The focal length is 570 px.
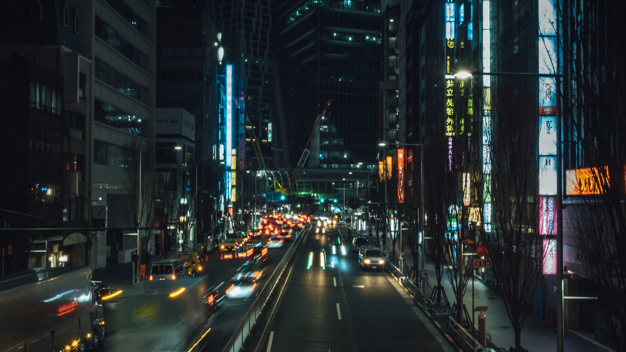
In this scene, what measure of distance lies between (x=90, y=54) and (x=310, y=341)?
37.7 m

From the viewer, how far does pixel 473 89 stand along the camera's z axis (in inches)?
1256

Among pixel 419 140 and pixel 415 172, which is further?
pixel 419 140

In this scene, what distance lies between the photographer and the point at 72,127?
4750 centimetres

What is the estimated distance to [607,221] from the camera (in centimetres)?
988

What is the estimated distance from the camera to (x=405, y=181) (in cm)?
5031

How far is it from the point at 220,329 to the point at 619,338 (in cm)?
1898

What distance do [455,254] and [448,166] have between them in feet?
18.7

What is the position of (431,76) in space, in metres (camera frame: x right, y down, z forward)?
(12.60, -10.45, 60.12)

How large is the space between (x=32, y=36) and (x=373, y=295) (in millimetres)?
33334

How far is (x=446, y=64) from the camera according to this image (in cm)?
5569

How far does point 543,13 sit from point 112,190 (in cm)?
4295

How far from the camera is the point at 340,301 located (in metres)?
33.9

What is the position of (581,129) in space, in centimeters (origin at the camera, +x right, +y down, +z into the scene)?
(498, -85, 1040)

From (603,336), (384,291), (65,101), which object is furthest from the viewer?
(65,101)

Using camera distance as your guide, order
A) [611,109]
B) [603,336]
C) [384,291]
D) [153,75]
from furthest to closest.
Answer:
[153,75] > [384,291] > [603,336] > [611,109]

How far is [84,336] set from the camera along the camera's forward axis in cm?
2092

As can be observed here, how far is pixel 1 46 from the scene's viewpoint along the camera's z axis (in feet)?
153

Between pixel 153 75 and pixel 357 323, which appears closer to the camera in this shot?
pixel 357 323

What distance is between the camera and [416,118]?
76.9m

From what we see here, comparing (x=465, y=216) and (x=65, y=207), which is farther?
(x=65, y=207)

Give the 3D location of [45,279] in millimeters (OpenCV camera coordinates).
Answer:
(-7892, 3077, 17338)

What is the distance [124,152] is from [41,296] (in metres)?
44.2
